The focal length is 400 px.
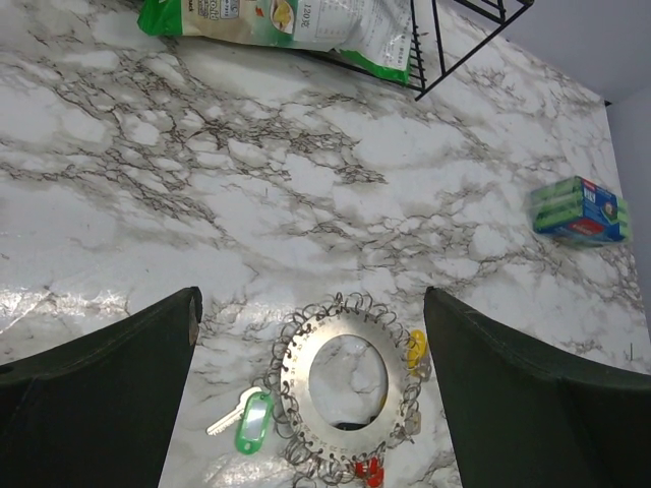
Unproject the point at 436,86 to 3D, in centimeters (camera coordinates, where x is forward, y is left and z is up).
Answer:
(54.8, -15.0, 22.4)

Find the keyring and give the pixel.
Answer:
(296,378)

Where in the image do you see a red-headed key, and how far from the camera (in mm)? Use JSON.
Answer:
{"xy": [366, 470], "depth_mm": 363}

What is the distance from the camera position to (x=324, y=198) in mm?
415

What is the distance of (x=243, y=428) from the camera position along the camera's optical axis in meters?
0.324

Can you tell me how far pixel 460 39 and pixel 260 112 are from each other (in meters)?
0.382

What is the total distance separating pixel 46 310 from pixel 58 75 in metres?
0.187

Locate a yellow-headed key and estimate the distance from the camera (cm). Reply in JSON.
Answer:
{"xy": [416, 348], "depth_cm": 42.4}

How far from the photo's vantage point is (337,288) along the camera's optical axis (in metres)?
0.397

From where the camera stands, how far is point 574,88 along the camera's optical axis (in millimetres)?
751

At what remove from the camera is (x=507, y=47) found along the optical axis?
665 millimetres

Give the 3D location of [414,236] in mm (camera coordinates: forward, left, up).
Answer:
(463, -100, 14)

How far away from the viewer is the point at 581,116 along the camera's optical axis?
0.740 meters

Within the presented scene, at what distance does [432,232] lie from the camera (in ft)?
1.572

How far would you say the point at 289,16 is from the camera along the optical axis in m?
0.353

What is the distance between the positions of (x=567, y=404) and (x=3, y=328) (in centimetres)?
32.7

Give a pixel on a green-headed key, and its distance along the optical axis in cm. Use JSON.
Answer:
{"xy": [251, 419], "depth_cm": 32.9}

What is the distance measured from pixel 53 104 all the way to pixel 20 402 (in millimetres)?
328

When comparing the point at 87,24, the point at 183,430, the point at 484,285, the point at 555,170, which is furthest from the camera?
the point at 555,170

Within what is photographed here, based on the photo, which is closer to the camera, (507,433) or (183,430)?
(507,433)

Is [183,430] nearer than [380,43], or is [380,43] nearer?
[183,430]
